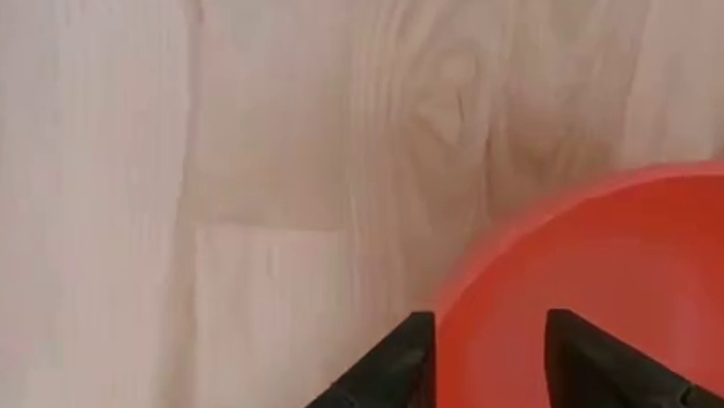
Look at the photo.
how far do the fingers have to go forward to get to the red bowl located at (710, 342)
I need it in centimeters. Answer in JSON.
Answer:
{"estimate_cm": 8.8}
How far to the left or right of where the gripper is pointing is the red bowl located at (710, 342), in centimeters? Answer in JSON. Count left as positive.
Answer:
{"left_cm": -8.6}
